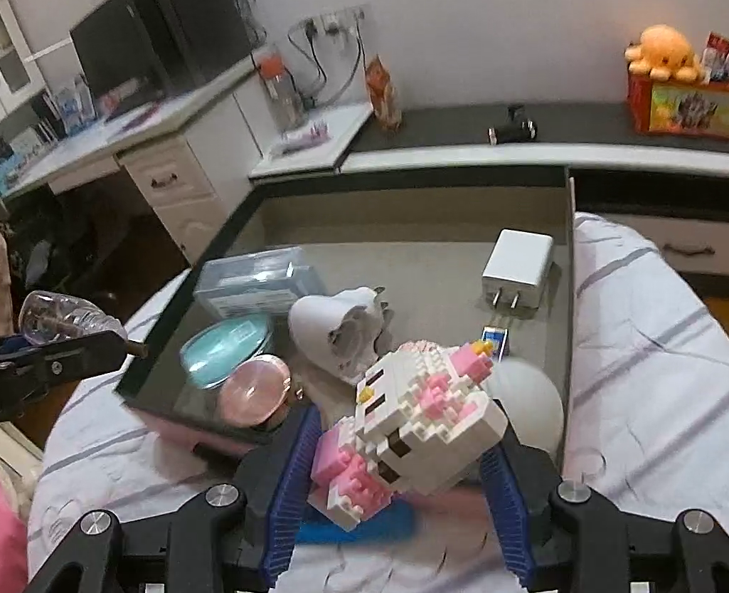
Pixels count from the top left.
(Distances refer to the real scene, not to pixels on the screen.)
the point at [235, 88] to the point at [683, 28] straight line: 1314 mm
measured depth of the point at [467, 530]: 193 mm
the point at [163, 91] z-depth: 1236 mm
viewer distance to the point at [235, 88]: 1162 mm
spatial distance the point at [299, 275] to the point at [467, 530]: 183 mm
point-to-point distance the point at [184, 7]–the point at [509, 588]: 1384 mm
the point at [299, 275] depth (from camera): 282 mm
farther object (the point at [184, 7] | the point at [509, 588]): the point at [184, 7]
